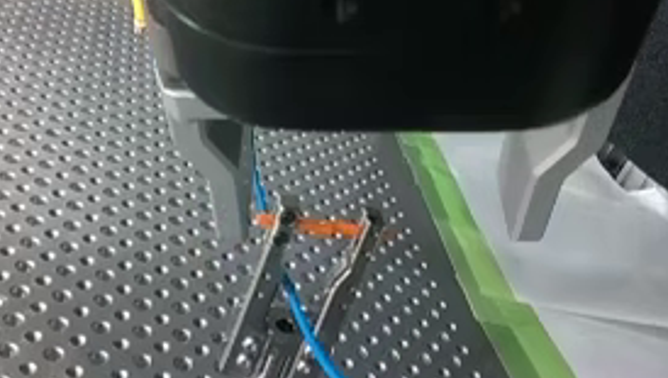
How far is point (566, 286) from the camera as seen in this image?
557mm

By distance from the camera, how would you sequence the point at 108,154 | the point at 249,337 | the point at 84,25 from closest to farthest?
the point at 249,337 < the point at 108,154 < the point at 84,25

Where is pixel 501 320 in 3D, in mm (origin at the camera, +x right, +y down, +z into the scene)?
(109, 86, 486)

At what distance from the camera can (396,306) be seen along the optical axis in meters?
0.461

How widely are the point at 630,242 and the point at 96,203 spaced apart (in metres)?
0.482

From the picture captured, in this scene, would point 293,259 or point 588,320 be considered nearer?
point 293,259

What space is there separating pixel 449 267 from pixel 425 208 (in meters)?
0.073

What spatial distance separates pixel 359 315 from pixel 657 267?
0.340 m

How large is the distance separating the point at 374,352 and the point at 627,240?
0.372 m

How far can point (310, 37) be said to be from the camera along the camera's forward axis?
0.267 ft

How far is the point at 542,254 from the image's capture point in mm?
590

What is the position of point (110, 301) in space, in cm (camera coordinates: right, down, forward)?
(-11.6, 5.9, 38.5)

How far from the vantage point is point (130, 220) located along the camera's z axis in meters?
0.446

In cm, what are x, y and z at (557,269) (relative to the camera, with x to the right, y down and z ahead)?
(17.2, 6.2, 57.6)

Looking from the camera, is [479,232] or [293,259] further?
[479,232]

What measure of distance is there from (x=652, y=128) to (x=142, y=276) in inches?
25.89

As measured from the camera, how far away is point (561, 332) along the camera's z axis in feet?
1.636

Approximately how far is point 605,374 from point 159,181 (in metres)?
0.314

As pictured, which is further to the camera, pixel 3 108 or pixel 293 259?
pixel 3 108

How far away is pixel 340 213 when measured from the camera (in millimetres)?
535

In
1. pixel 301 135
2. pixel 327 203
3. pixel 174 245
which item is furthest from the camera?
pixel 301 135

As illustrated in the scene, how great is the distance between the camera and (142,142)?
52.6cm

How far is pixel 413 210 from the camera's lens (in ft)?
1.880
